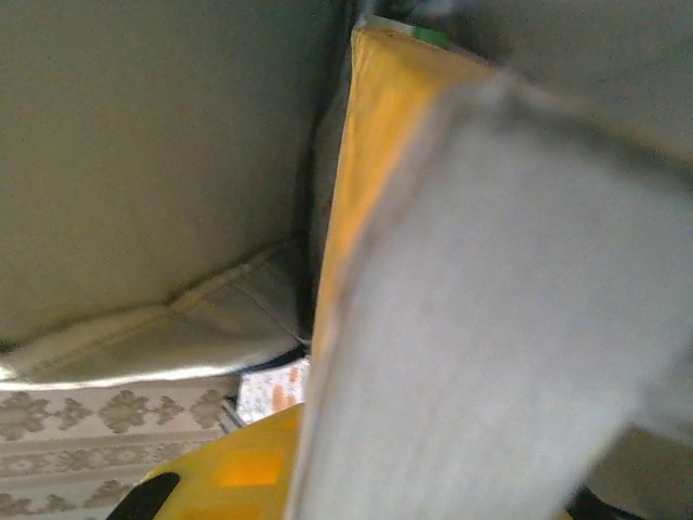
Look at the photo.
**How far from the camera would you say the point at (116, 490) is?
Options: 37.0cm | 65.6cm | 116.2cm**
65.6cm

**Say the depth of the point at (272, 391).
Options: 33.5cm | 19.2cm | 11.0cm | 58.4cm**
58.4cm

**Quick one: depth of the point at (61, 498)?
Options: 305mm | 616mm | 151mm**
616mm

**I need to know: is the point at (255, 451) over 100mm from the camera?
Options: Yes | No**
No

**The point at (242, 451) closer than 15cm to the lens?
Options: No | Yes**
Yes

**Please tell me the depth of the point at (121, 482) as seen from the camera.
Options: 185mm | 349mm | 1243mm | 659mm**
659mm

